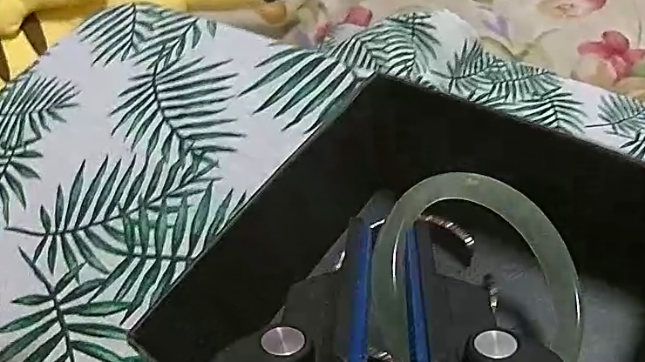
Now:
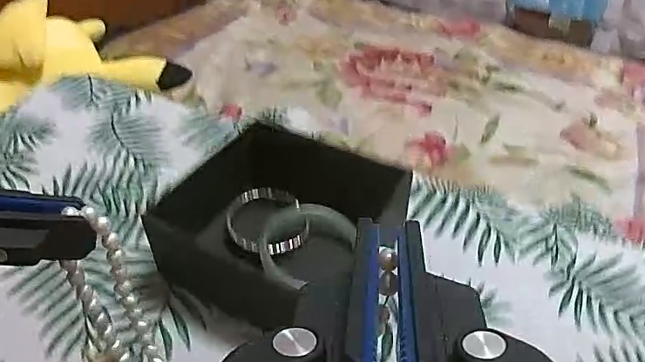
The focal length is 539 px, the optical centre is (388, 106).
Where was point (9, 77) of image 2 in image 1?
[66, 14]
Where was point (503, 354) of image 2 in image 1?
on the gripper
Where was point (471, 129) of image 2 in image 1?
out of view
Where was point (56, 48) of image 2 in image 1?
out of view
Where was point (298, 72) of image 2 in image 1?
out of view
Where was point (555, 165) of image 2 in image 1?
out of view
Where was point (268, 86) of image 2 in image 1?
out of view
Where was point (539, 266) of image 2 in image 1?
out of view
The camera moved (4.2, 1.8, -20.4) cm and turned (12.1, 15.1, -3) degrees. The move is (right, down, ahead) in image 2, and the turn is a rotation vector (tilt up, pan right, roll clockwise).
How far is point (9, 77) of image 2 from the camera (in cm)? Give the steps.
Same point in image 1: (66, 14)
Lens distortion: too large to triangulate
Depth ≈ 68.0 cm
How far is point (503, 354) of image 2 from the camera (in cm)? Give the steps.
Same point in image 1: it moves with the camera, so can't triangulate
Depth ≈ 7.6 cm
